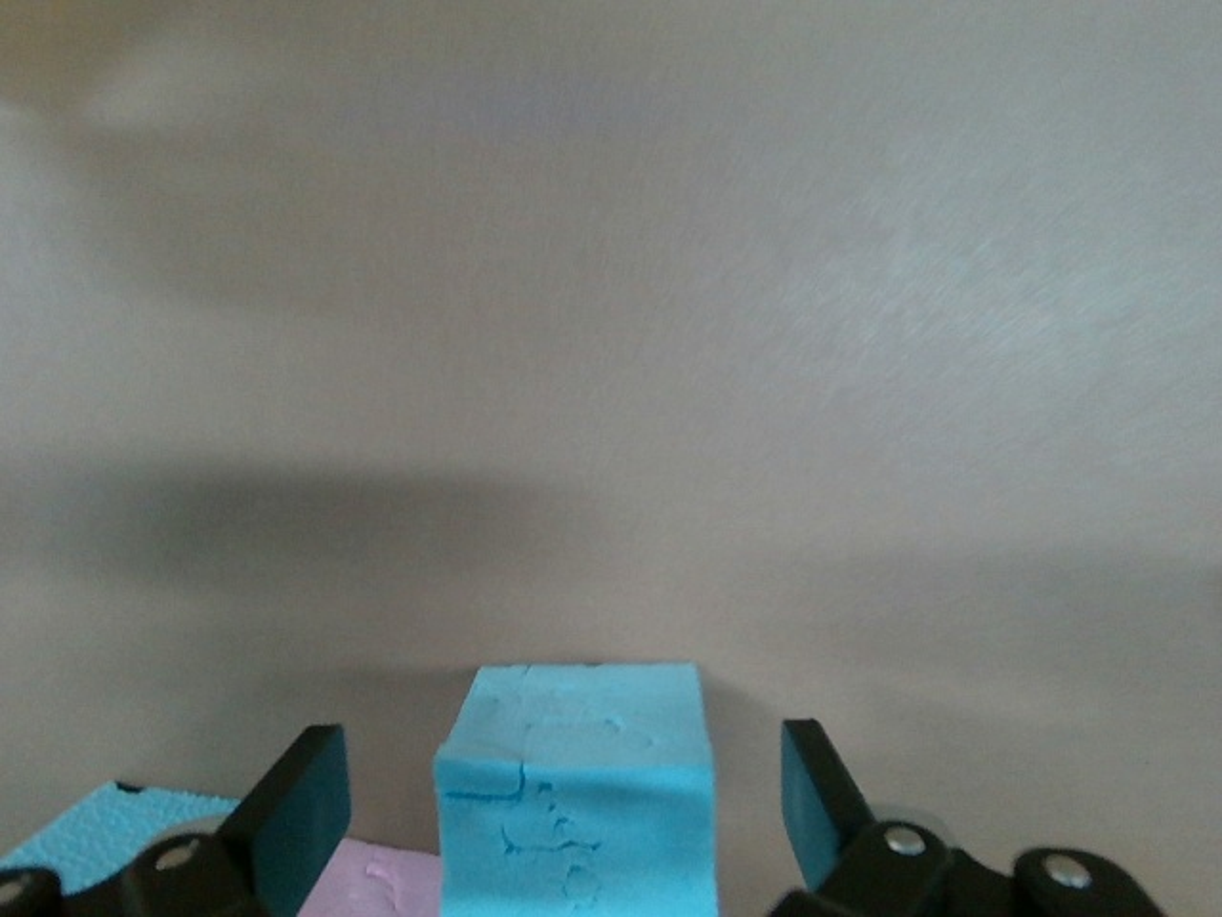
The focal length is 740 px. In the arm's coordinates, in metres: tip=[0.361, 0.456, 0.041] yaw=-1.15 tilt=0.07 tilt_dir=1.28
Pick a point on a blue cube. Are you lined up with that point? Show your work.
Blue cube: pixel (573, 795)
Where the gripper would land: (567, 730)
Error right in the picture ≈ 0.003 m
Error up in the picture ≈ -0.007 m
Picture right, in the arm's axes = (cos(yaw), sin(yaw)) = (cos(-1.15), sin(-1.15)) = (0.408, -0.913)
Picture up, in the arm's axes = (-sin(yaw), cos(yaw)) = (0.913, 0.408)
Move = error right × picture right + error up × picture up = 0.003 × (0.408, -0.913) + (-0.007) × (0.913, 0.408) = (-0.005, -0.006) m
New position = tip + move = (0.361, 0.456) + (-0.005, -0.006) = (0.356, 0.450) m
Length of the move = √((-0.005)² + (-0.006)²) = 0.008 m
Lined up (within 0.02 m)? 0.008 < 0.02, so yes
